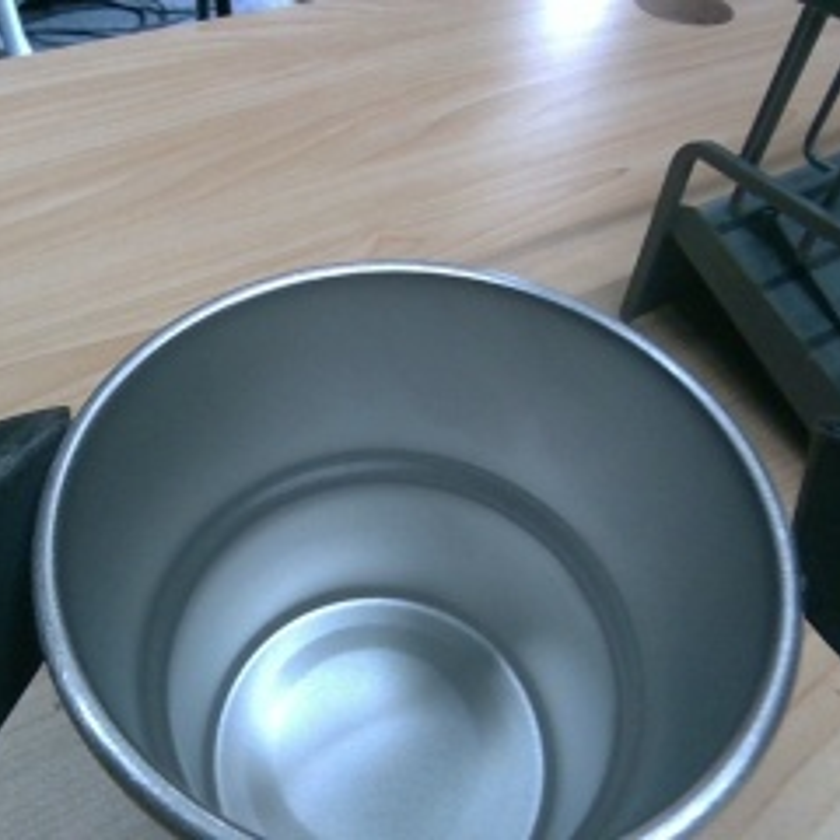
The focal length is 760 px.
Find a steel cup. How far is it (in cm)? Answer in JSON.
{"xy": [411, 561], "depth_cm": 13.0}
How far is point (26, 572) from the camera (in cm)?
7.6
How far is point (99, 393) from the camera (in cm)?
8.1
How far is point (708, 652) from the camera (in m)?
0.080
